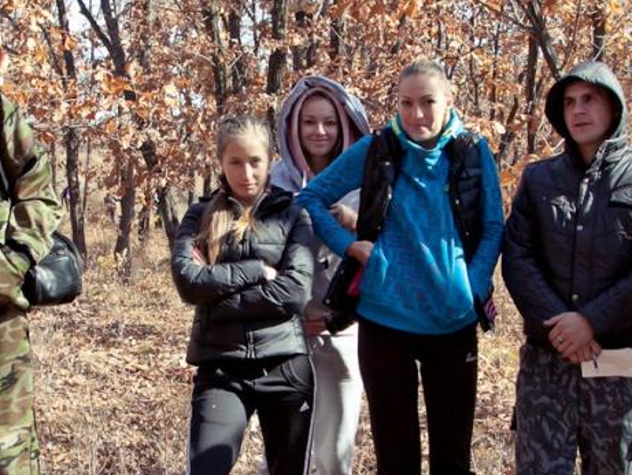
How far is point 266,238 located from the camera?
4.49 metres

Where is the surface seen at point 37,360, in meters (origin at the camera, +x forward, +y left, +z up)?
(11.84, 3.16, -1.39)

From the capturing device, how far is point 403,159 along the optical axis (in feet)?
14.9

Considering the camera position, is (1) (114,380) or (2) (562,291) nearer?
(2) (562,291)

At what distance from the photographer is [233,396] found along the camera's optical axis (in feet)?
14.3

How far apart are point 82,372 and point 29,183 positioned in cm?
765

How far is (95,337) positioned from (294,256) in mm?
9693

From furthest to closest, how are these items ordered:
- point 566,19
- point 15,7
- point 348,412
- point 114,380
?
point 114,380 → point 566,19 → point 15,7 → point 348,412

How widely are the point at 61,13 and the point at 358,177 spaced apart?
556 inches

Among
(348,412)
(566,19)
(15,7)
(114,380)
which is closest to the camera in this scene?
(348,412)

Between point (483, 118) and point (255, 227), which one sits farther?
point (483, 118)

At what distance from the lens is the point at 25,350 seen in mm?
4452

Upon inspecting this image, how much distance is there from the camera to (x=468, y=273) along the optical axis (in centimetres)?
440

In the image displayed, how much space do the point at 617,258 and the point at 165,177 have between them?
729cm

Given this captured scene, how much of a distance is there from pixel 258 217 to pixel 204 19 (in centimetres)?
901

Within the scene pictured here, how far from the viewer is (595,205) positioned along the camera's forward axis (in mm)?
4258

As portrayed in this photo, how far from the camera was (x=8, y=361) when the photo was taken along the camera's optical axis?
4365mm

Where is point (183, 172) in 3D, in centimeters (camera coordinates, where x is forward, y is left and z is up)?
(1082, 136, 66)

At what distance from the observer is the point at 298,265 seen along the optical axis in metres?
4.48

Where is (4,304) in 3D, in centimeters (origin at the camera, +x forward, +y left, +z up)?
(433, 129, -27)

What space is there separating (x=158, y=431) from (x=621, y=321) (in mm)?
5903

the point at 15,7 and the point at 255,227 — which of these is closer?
the point at 255,227

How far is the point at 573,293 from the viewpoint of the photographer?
427cm
